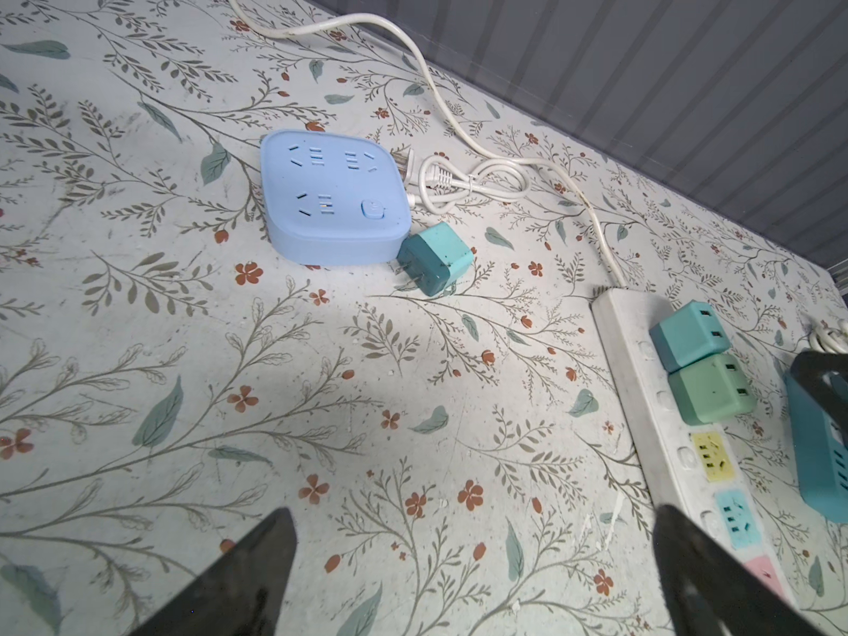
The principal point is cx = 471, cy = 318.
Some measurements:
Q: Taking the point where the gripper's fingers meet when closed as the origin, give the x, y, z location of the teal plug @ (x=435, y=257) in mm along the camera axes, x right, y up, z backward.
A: (-28, 95, -175)
